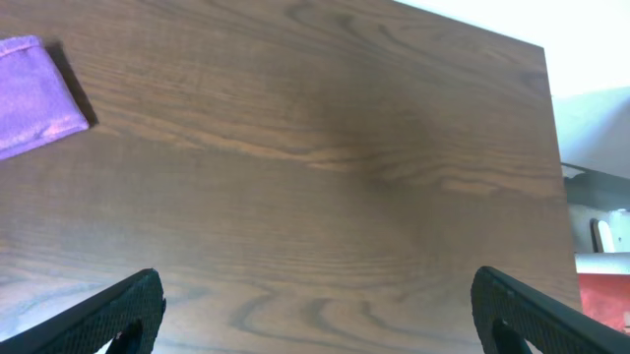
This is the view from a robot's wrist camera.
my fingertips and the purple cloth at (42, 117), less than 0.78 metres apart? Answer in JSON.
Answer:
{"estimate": true}
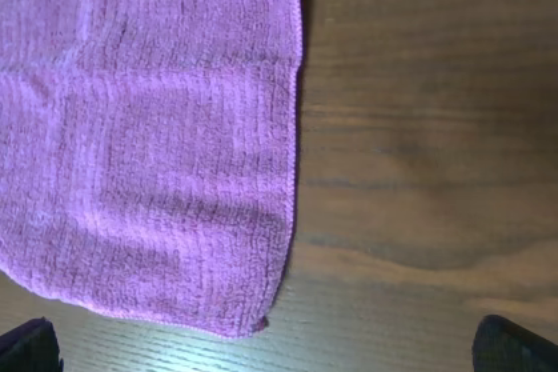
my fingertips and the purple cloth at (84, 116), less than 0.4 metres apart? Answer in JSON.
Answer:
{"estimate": true}
